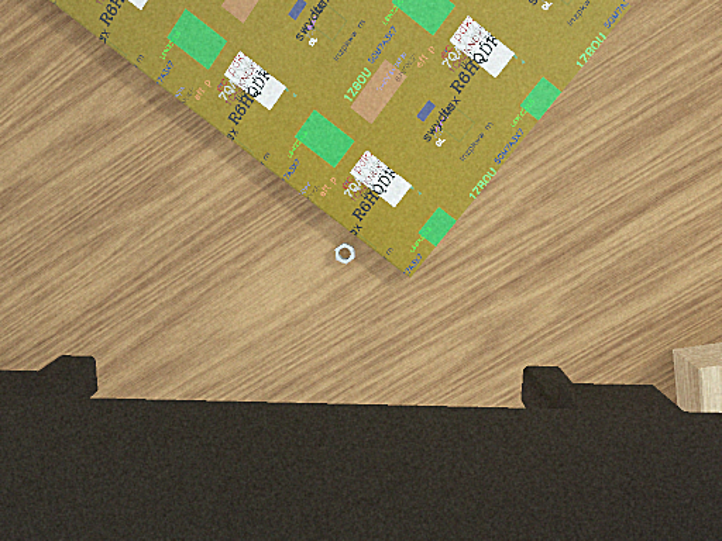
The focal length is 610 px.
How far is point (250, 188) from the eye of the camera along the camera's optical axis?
1.058 feet

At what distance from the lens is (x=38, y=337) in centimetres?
34.9

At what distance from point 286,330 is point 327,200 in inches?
3.06

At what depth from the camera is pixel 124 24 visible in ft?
0.99

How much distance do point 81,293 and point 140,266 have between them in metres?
0.04

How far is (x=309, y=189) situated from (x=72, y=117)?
0.13m

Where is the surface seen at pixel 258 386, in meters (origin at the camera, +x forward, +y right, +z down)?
(0.345, -0.058, 0.066)

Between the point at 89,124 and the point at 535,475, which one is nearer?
the point at 535,475

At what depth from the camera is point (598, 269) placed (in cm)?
31.8

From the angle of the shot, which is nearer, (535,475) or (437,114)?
(535,475)

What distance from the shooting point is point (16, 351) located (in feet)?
1.15

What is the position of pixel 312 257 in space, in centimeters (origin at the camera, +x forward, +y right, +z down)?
(32.8, -2.6, -0.7)

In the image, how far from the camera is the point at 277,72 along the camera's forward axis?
0.985 ft

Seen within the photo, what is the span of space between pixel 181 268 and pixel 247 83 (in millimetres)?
106

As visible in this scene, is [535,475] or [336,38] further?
[336,38]

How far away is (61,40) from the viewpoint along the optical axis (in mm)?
314

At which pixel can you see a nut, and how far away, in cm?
[344, 259], 32.1 cm

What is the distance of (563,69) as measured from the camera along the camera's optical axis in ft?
0.95
